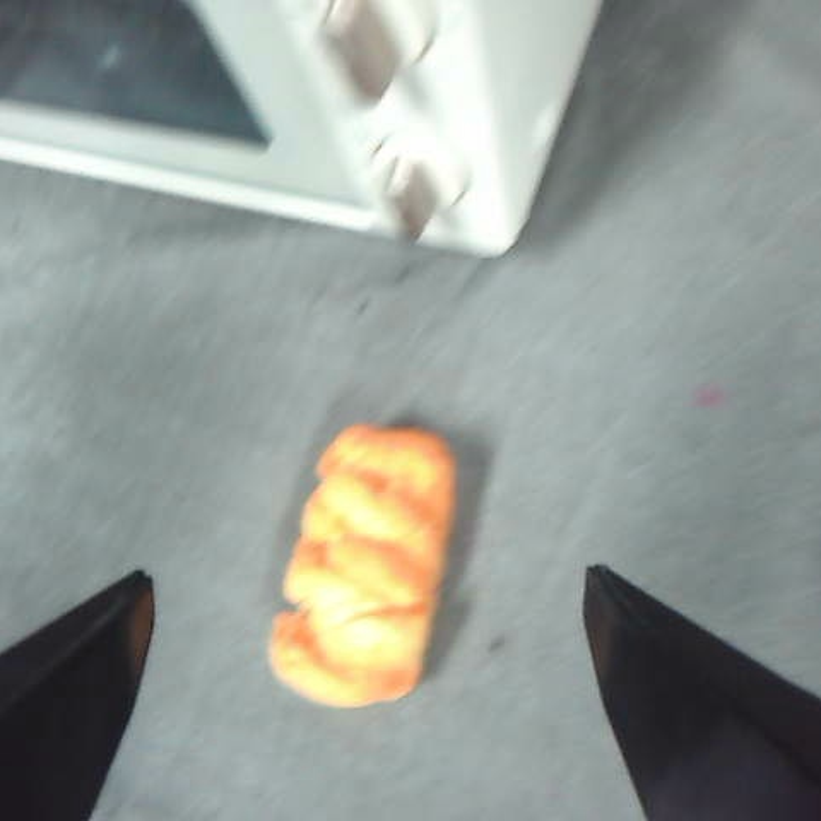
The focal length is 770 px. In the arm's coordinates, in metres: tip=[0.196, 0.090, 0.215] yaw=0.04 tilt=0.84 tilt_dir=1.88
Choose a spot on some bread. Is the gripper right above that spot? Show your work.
Bread: at (366, 565)
Spot straight below the gripper: (513, 690)
Gap right in the image ≈ -0.045 m
Gap up in the image ≈ 0.041 m
Image right, in the arm's axes = (cos(yaw), sin(yaw)) = (cos(0.04), sin(0.04)) = (0.999, 0.040)
Image up, in the arm's axes = (-sin(yaw), cos(yaw)) = (-0.040, 0.999)
Move = gap right · image right + gap up · image up = -0.045 · (0.999, 0.040) + 0.041 · (-0.040, 0.999) = (-0.047, 0.039) m
Goal = tip + move = (0.196, 0.090) + (-0.047, 0.039) = (0.149, 0.129) m
Length of the move = √((-0.047)² + 0.039²) = 0.061 m
Lined up (within 0.02 m)? 0.061 ≥ 0.02, so no
